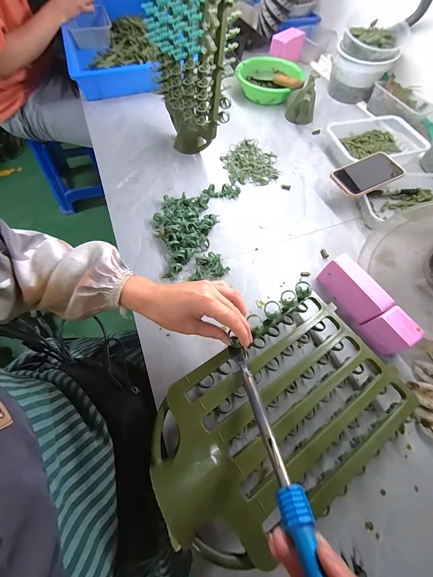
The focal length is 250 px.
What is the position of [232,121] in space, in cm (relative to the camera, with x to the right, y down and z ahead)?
(4.2, -48.4, 67.5)

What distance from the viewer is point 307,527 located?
22.1 centimetres

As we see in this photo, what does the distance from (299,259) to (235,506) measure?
0.392m

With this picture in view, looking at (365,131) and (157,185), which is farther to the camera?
(365,131)

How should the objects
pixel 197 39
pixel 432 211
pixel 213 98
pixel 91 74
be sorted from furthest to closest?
1. pixel 91 74
2. pixel 213 98
3. pixel 197 39
4. pixel 432 211

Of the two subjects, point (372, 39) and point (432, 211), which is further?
point (372, 39)

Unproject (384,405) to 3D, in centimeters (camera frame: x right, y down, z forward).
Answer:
(24.4, 16.7, 40.2)

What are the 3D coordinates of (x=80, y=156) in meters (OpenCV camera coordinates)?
(-0.895, -0.877, 1.504)

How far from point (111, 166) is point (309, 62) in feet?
2.711

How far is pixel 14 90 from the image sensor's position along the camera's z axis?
77.8 centimetres

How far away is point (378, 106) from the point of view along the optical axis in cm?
70.7

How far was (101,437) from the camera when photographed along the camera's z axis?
34.3cm

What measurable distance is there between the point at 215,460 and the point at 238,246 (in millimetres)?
351

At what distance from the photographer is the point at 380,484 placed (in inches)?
14.77

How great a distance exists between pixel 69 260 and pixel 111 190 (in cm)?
32.0

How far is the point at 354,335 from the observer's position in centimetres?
40.4

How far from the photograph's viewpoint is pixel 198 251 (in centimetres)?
48.3

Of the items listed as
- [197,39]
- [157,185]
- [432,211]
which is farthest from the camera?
[157,185]

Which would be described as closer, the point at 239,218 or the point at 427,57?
the point at 239,218

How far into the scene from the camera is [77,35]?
2.501 feet

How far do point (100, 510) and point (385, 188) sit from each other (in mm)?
762

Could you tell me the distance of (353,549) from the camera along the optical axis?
337 mm

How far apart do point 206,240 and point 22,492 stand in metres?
0.415
